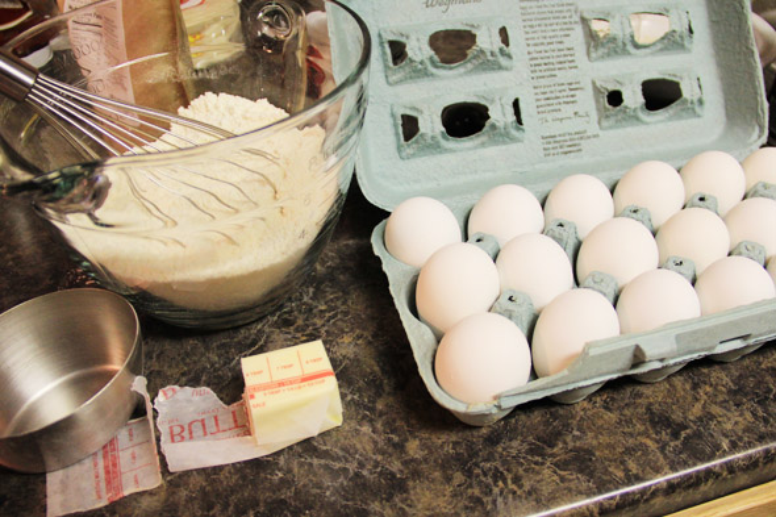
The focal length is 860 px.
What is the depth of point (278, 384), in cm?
40.1
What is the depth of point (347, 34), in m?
0.486
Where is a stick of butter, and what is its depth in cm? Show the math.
Position in the image: (291, 393)
Edges: (263, 443), (320, 341)
Size in pixels = √((320 - 263)² + (443 - 341)²) = 117 px
Real size ≈ 5.5 cm
Distance = focal length · real size / size in pixels = 860 · 5.5 / 117 = 40.4 cm
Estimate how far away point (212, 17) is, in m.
0.551
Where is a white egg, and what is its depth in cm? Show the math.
Position in the image: (482, 358)
Edges: (437, 378), (526, 341)
Size in pixels = √((526 - 437)² + (378 - 341)²) = 96 px
Real size ≈ 4.5 cm
Distance = focal length · real size / size in pixels = 860 · 4.5 / 96 = 40.3 cm
